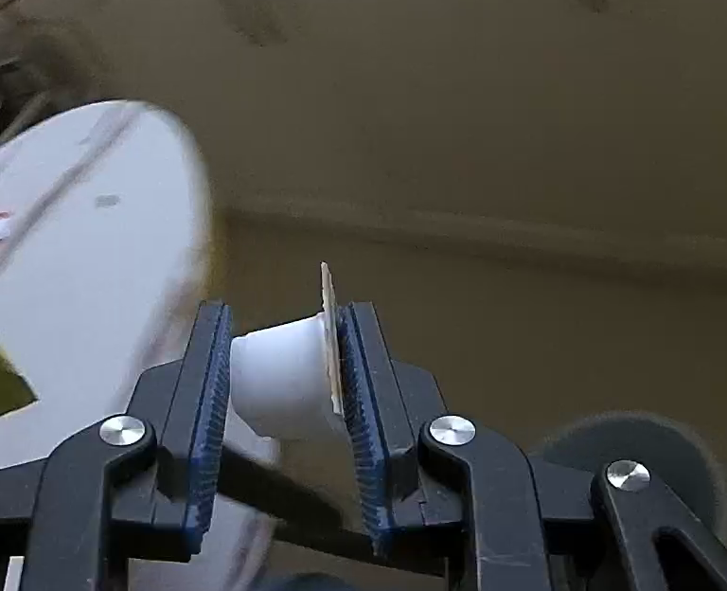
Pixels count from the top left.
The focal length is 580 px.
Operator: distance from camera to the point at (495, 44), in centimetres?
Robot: ~61.8 cm
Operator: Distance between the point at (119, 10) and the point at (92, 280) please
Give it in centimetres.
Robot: ~75.8 cm
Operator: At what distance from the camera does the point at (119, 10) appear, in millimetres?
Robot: ~835 mm
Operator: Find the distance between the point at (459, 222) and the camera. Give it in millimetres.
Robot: ~982 mm
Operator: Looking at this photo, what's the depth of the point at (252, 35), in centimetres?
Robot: ~76.9 cm
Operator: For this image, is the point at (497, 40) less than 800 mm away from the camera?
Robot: yep
